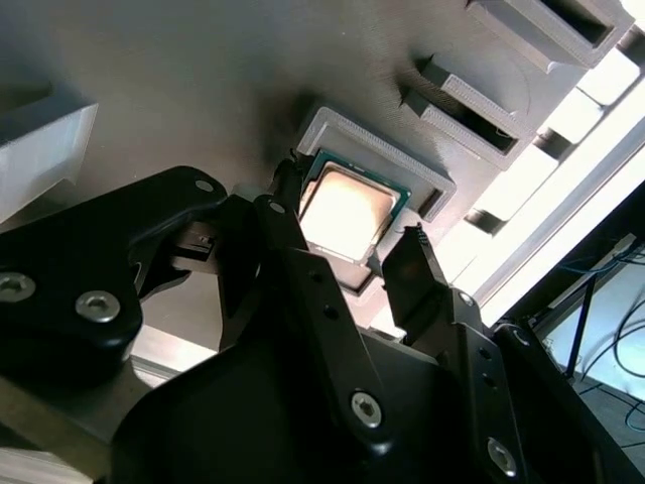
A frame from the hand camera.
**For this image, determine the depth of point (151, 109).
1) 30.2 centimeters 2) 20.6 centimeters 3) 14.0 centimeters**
3) 14.0 centimeters

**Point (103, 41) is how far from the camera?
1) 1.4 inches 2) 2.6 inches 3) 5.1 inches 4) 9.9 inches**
3) 5.1 inches

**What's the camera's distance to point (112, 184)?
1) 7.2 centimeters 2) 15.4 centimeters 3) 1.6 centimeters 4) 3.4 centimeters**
2) 15.4 centimeters

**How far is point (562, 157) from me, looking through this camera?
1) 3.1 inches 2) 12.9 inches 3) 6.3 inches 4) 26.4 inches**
3) 6.3 inches

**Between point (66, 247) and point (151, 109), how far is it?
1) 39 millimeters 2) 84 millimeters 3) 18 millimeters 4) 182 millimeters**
2) 84 millimeters

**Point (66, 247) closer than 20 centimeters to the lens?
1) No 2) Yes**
2) Yes

